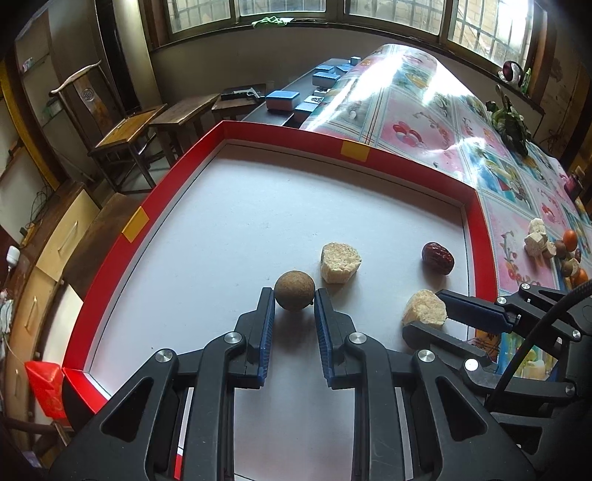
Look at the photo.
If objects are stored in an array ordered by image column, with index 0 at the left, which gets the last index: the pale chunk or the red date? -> the red date
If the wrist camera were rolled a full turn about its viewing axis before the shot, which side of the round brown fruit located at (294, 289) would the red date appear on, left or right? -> right
